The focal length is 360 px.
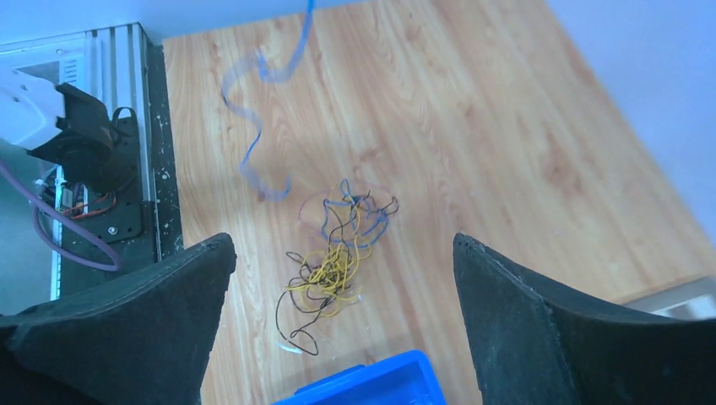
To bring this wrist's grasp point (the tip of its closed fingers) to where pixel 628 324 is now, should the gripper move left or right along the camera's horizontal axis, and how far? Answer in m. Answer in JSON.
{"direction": "right", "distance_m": 0.047}

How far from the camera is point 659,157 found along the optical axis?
0.542m

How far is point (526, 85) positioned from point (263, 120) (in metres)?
0.438

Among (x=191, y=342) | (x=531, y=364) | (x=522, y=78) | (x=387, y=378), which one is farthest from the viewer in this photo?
(x=522, y=78)

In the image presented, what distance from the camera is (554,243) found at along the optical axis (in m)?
0.498

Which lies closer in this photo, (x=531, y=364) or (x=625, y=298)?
(x=531, y=364)

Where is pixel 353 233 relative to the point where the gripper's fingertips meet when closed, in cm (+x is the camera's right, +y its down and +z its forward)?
(0.5, 2.7, 35.2)

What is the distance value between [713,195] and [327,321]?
1.781ft

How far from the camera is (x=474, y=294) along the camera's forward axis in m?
0.121

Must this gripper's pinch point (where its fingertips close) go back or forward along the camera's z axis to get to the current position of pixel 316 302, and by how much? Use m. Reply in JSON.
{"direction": "forward", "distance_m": 0.315}

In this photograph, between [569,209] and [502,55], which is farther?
[502,55]

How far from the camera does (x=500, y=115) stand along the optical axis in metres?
0.581

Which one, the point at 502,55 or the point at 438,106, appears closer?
the point at 438,106

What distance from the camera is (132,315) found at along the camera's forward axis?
8.4 cm

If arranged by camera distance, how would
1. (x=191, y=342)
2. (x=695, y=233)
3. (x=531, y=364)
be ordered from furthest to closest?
(x=695, y=233), (x=191, y=342), (x=531, y=364)

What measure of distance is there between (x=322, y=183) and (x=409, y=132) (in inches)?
6.26

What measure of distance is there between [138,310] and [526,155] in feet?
1.874

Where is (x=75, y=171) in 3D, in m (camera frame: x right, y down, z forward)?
(-0.331, -0.034, 0.426)

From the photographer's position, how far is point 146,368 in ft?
0.291

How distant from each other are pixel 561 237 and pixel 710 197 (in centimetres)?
20.4

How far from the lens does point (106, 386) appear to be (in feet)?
0.246

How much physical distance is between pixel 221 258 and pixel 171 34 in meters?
0.703

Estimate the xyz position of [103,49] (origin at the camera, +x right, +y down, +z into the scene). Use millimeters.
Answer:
(-433, -261, 619)

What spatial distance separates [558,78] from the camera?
613 millimetres

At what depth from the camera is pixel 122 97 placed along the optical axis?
0.581 metres

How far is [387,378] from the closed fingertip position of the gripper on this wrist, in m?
0.334

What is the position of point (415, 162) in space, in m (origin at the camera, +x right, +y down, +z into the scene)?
(0.093, -0.057, 0.546)
